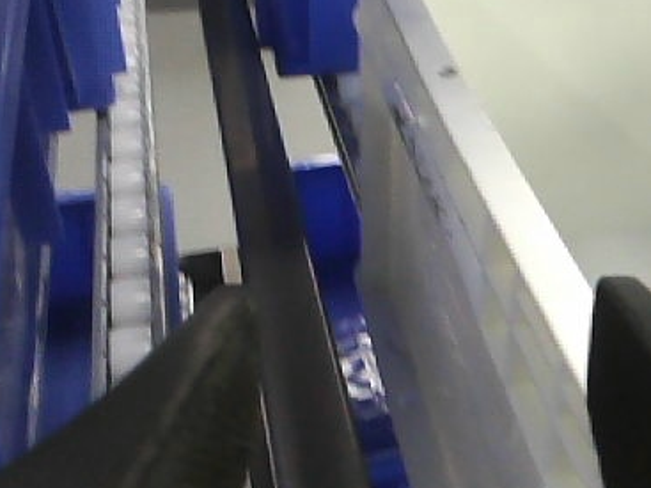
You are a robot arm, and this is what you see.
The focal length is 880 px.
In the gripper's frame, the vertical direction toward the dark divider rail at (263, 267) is down.
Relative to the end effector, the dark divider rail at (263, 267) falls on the left.
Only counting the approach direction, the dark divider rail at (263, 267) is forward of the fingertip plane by 316 millimetres.
